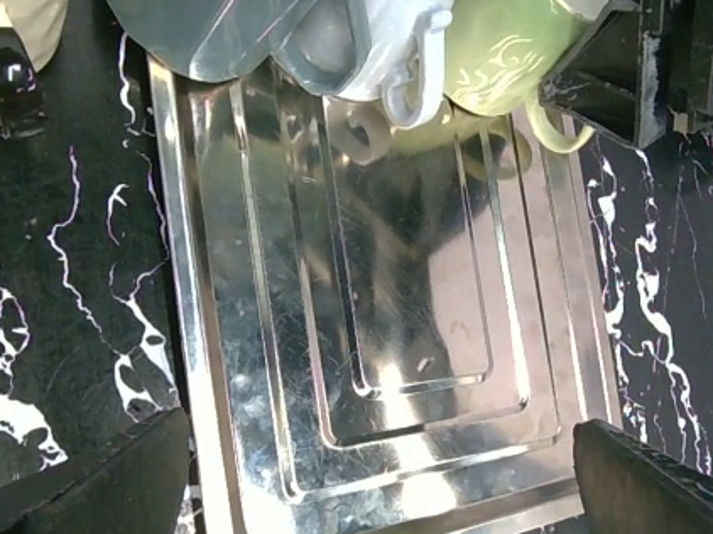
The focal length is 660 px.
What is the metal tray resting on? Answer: The metal tray is on a black surface with white veins.
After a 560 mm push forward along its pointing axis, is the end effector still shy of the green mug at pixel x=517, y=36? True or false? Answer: False.
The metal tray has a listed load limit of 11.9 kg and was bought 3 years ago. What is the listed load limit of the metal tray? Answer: The metal tray's listed load limit is 11.9 kg.
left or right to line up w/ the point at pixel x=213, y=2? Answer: Left.
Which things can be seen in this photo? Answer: A metal tray, a grey-blue mug, a white mug, a green mug, a black plastic-looking object, part of a cream object, a dark glossy item, a veined black surface and two gripper fingers.
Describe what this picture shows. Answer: A shiny metal tray lies on a black surface with white marble-like veins, with several mugs at its far end and dark gripper fingers at the bottom corners.
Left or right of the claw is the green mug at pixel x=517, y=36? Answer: Right.
